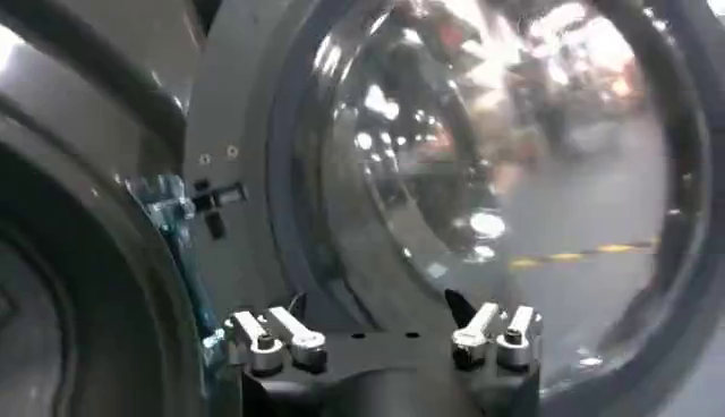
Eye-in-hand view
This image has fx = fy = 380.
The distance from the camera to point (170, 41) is 32 centimeters.
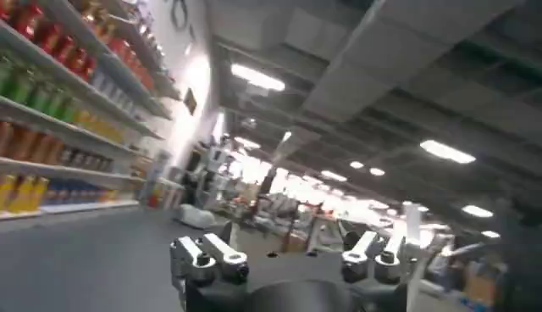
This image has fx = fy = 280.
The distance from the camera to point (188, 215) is 519 centimeters.
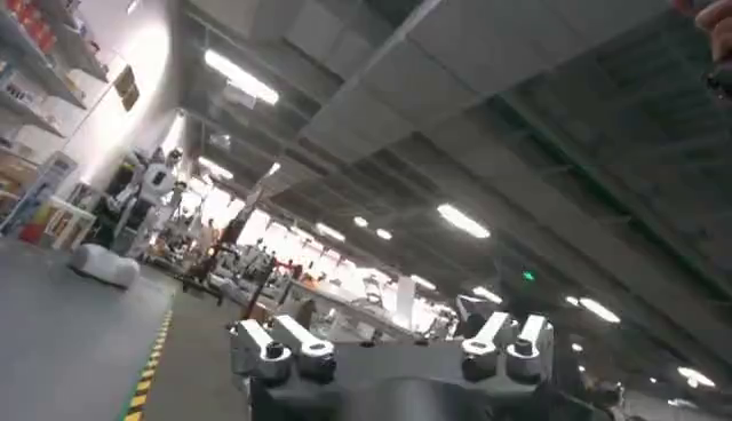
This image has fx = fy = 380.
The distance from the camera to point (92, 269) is 442 centimeters.
